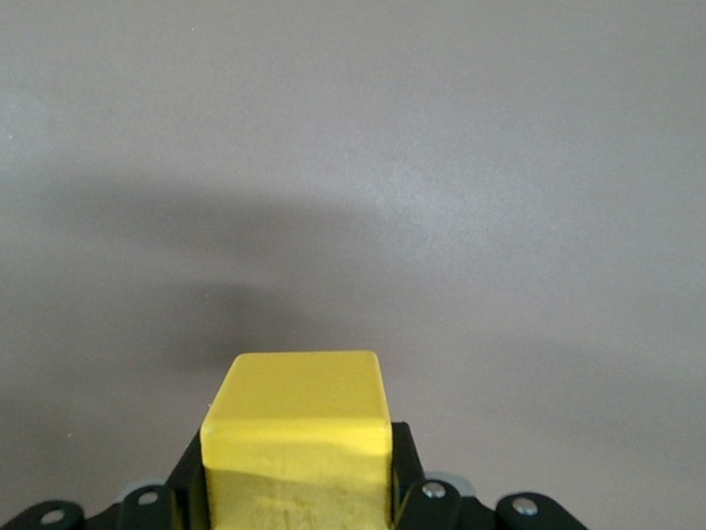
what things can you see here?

yellow block, black gripper fingers, plain grey surface

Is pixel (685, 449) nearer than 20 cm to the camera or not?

No

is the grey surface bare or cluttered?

bare, apart from a few specks

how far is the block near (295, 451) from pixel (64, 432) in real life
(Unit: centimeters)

Roughly 28.3 cm

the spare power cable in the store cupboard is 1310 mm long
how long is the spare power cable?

1310 mm

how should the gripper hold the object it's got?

firmly, by its opposite sides

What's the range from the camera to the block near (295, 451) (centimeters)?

Roughly 12.6 cm

